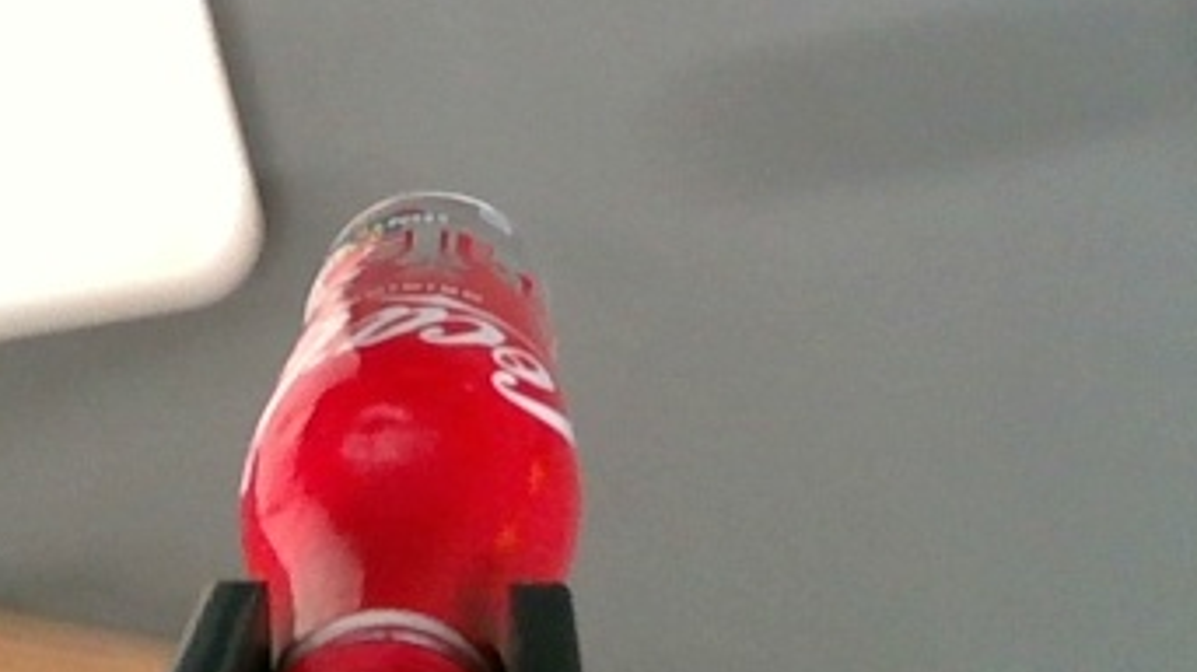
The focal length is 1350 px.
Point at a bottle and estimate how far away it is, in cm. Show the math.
Location: (407, 481)
Edges: (250, 577), (565, 577)
Apparent size = 565 - 250 = 315 px
Physical size: about 4.5 cm
Depth = focal length * physical size / apparent size = 1350 * 4.5 / 315 = 19.3 cm
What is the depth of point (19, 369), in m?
0.510
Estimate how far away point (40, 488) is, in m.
0.531
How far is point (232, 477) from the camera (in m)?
0.530
